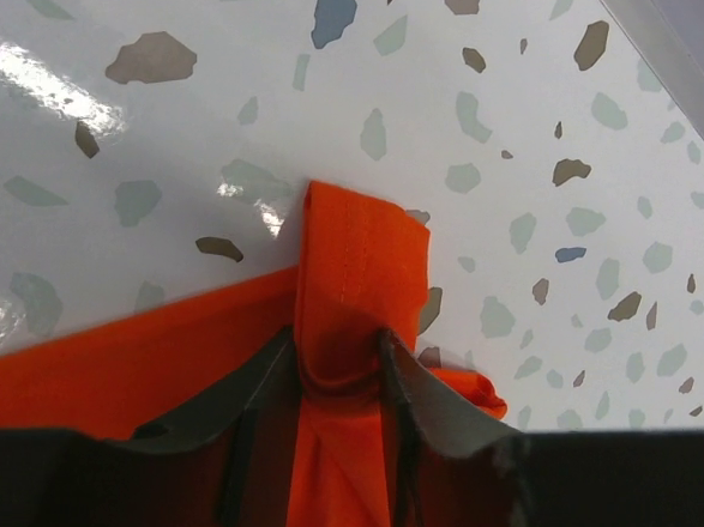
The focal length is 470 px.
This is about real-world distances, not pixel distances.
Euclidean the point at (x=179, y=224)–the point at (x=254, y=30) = 0.06 m
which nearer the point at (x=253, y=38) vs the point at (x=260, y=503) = the point at (x=260, y=503)
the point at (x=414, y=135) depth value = 0.15 m
